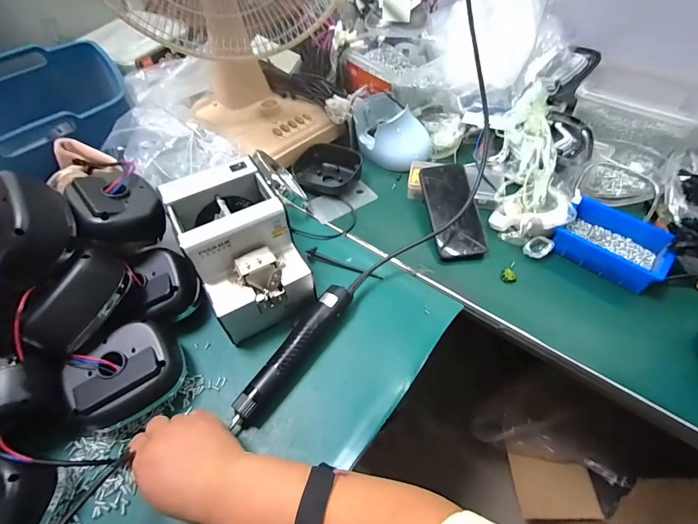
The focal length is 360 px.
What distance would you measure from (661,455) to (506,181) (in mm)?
637

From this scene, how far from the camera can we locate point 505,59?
2.263ft

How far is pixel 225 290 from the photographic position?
17.81 inches

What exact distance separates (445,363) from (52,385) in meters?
0.799

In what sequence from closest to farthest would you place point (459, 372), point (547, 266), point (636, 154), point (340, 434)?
point (340, 434) → point (547, 266) → point (636, 154) → point (459, 372)

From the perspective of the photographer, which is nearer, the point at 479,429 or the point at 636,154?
the point at 636,154

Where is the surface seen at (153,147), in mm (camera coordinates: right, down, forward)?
(-284, -166, 524)

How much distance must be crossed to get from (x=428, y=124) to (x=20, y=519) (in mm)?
797

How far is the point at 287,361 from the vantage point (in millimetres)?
437

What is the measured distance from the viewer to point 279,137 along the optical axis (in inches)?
26.12

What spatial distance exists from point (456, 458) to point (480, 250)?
0.673 meters

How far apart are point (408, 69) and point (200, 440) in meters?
0.814

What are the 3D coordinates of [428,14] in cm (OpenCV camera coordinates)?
(17.6, -54.9, 79.8)

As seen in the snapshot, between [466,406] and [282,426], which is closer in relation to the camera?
[282,426]

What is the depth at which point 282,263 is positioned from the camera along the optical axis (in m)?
0.450

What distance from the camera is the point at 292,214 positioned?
60.5 cm

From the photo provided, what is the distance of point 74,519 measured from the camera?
374mm

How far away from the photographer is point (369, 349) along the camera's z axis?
47.7 centimetres

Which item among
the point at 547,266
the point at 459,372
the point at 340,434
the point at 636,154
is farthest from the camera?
the point at 459,372

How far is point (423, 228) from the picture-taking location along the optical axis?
61.0cm

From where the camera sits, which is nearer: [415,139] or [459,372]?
[415,139]

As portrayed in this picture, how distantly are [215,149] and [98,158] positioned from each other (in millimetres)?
172

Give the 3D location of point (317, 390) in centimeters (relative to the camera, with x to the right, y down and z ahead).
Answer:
(-3.9, 16.0, 44.5)
